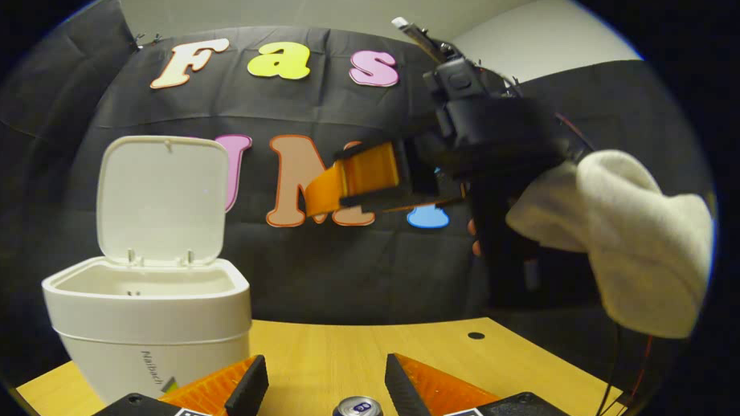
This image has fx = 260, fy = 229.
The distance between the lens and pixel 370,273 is 74.6 centimeters.
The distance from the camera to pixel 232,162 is 64.0 centimeters.
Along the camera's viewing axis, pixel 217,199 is 29.7 centimeters out.
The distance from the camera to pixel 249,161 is 65.6 centimeters.
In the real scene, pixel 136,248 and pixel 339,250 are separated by 55.5 centimeters, point to point.
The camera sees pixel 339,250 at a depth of 72.5 centimeters.
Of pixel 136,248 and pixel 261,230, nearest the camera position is pixel 136,248.
